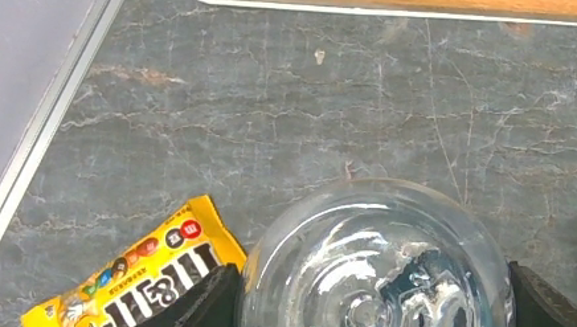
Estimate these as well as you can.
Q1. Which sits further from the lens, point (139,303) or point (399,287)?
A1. Point (139,303).

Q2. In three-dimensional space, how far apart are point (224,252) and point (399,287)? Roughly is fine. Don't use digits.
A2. Twenty-three centimetres.

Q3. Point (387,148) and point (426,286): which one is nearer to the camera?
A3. Point (426,286).

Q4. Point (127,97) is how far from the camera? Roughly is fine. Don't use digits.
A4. Forty-one centimetres.

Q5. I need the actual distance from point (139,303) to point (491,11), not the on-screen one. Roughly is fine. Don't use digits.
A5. Twenty-seven centimetres.

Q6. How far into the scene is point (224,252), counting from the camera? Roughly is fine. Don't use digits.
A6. Thirty-five centimetres.

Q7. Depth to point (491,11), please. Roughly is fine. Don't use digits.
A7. Thirty-four centimetres.

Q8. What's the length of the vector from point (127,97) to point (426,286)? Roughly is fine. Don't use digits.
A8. Thirty-two centimetres.

